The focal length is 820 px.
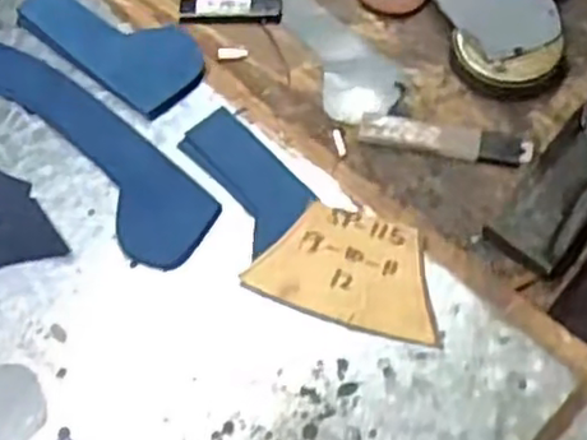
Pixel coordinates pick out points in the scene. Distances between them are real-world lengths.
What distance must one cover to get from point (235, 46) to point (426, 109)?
0.152 m

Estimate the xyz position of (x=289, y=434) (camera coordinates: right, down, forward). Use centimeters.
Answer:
(-0.3, 12.7, 48.6)

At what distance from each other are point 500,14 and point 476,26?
0.019m

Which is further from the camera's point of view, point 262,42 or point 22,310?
point 262,42

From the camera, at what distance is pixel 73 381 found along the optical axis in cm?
50.1

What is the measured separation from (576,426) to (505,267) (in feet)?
0.389

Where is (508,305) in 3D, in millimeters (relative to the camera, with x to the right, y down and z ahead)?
(130, 52, 512)

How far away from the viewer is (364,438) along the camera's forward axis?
1.590 feet

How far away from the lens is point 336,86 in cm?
61.8

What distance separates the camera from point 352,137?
0.601 metres

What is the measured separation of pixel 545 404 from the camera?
483 mm

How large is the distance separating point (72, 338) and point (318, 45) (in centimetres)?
28.9

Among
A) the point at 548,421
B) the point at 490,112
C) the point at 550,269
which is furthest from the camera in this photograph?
the point at 490,112

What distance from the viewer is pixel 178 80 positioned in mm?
583

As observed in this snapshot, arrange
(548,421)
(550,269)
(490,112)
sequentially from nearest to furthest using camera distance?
(548,421), (550,269), (490,112)

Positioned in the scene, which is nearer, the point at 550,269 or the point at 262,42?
the point at 550,269

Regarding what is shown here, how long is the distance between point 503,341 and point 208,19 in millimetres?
326

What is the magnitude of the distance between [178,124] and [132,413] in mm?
204

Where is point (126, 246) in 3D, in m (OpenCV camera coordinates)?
(-0.110, 0.018, 0.531)

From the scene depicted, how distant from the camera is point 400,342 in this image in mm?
506

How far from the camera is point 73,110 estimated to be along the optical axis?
578 mm

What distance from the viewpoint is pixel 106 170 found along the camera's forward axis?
55.7 centimetres

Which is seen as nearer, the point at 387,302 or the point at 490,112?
the point at 387,302
